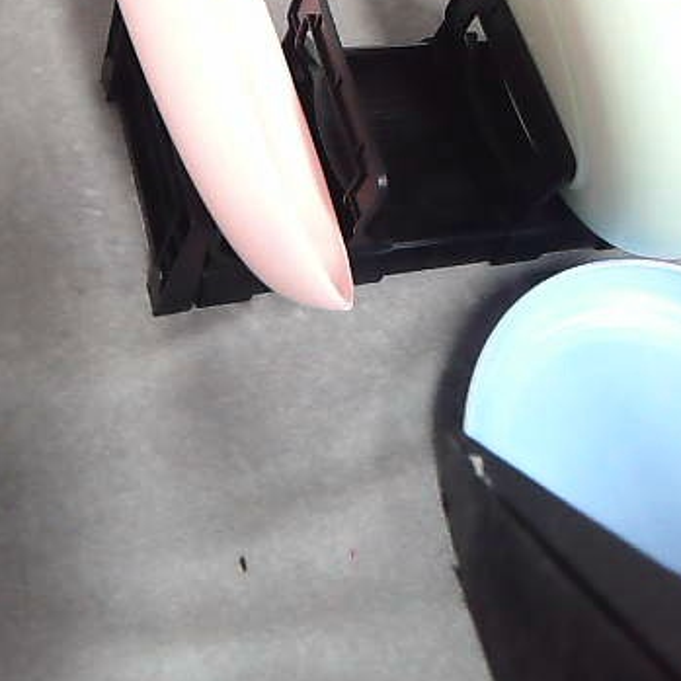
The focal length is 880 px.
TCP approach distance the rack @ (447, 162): 0.30 m.
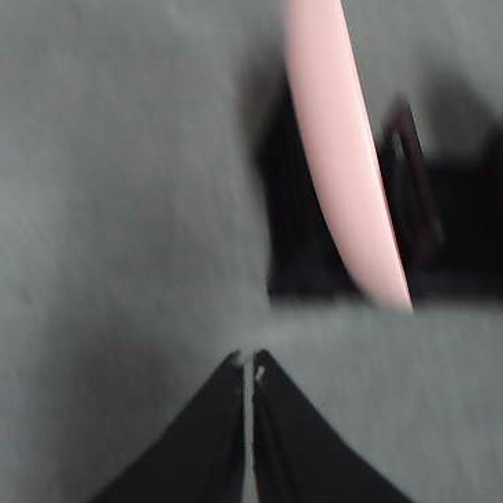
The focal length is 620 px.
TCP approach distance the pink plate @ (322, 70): 0.16 m.
